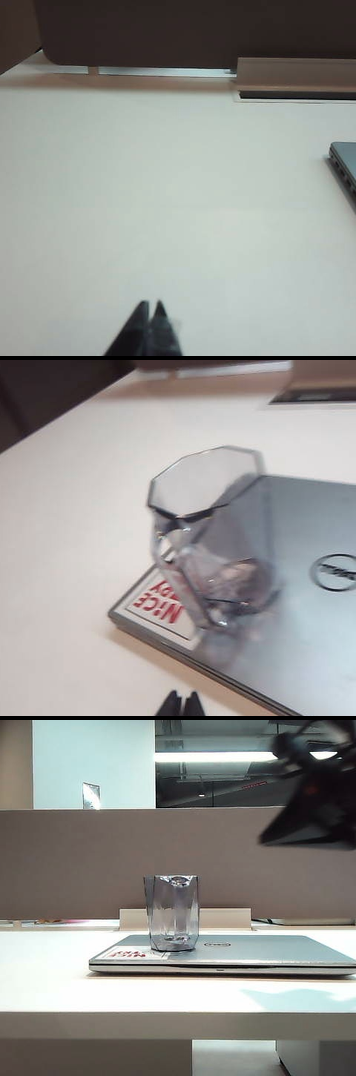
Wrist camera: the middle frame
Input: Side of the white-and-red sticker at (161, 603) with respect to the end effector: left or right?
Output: left
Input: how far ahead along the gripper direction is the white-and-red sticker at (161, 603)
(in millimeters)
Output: 197
